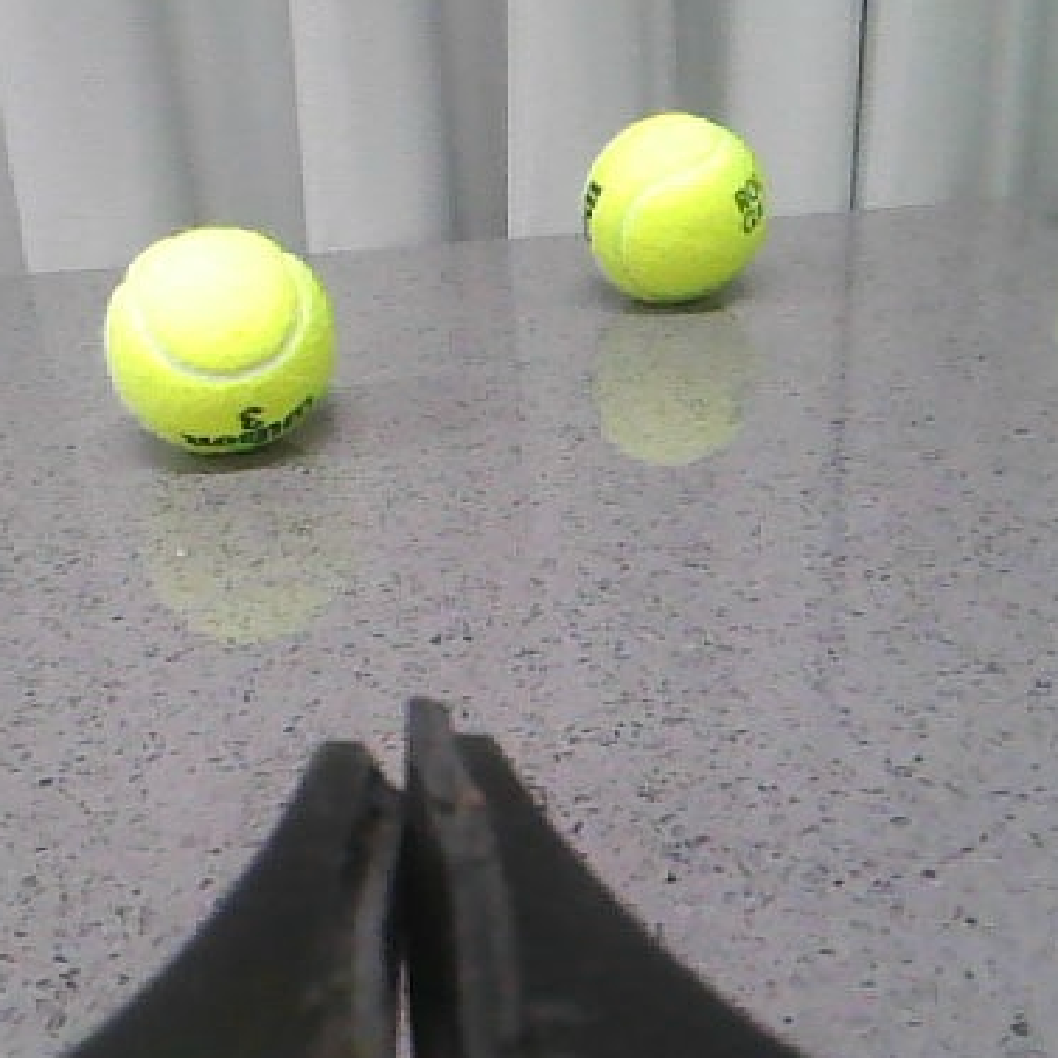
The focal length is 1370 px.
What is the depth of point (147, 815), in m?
0.256
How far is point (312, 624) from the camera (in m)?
0.318
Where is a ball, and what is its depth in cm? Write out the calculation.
Position in the image: (217, 326)
Endpoints: (105, 340), (332, 340)
Size in the image = 332 − 105 = 227 px
True size ≈ 6.6 cm
Distance = focal length × true size ÷ size in the image = 1370 × 6.6 ÷ 227 = 39.8 cm
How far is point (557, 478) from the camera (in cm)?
38.3
